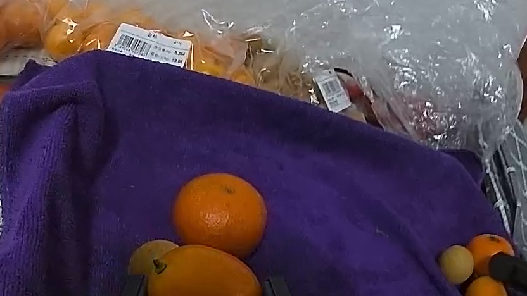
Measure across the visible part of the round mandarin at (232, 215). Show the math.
Real size ≈ 4.2 cm
Edge pixels: (175, 200), (265, 224)
Apparent size = sqrt((265 - 175)^2 + (224 - 200)^2) = 93 px
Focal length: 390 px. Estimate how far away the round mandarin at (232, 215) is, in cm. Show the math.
Distance = focal length * real size / apparent size = 390 * 4.2 / 93 = 17.6 cm
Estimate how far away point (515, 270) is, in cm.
18.5
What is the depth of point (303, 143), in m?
0.268
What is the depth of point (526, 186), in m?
0.343
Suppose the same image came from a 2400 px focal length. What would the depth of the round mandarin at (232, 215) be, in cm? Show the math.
Distance = focal length * real size / apparent size = 2400 * 4.2 / 93 = 108.4 cm
